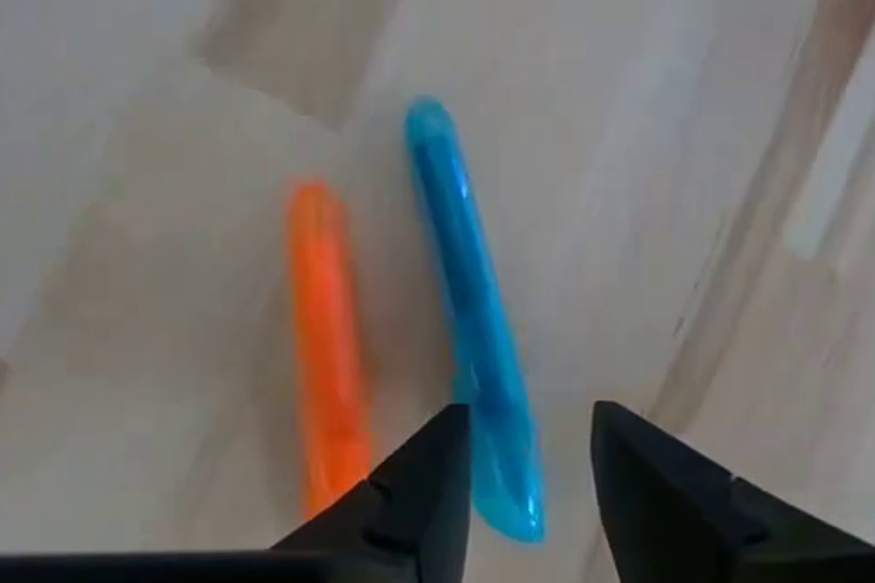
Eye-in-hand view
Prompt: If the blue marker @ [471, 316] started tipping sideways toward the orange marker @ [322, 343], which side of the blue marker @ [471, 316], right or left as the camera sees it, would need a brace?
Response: left

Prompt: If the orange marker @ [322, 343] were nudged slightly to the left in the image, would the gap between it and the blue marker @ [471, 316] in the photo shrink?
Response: no

